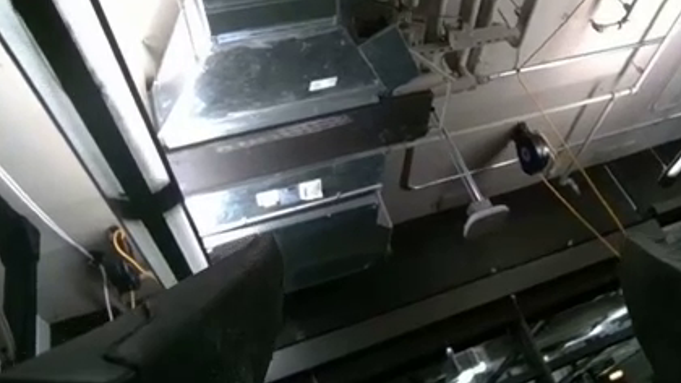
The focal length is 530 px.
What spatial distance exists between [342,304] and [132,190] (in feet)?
6.95

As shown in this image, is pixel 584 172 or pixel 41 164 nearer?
pixel 41 164

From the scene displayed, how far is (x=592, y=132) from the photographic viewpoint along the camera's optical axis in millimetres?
3688

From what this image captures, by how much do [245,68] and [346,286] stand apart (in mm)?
2060

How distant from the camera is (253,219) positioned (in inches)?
117.39

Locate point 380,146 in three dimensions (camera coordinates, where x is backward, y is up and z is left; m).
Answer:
(-2.723, 0.233, -0.215)

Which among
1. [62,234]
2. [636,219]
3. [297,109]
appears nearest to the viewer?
[297,109]

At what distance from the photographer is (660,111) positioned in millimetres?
3741

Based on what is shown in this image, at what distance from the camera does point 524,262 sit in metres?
3.64

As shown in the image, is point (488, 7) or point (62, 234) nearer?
point (488, 7)

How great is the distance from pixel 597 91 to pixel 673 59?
1.853 ft

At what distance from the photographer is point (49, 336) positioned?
378.0 centimetres

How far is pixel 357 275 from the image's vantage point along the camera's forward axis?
3.67 metres

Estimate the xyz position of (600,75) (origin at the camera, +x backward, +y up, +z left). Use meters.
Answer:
(-3.178, 0.751, -1.688)

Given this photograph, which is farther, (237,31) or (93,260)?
(93,260)

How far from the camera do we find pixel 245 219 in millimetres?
2955

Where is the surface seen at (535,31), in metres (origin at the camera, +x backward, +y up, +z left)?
(-2.672, 0.860, -1.051)

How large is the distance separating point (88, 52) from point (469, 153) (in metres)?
2.78

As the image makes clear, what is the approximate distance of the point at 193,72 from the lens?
192.6 cm

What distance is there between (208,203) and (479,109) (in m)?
1.67

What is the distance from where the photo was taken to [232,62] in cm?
189.1

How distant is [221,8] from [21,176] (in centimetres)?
176.2

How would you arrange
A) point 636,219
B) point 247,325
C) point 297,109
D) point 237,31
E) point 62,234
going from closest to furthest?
point 247,325 < point 237,31 < point 297,109 < point 62,234 < point 636,219
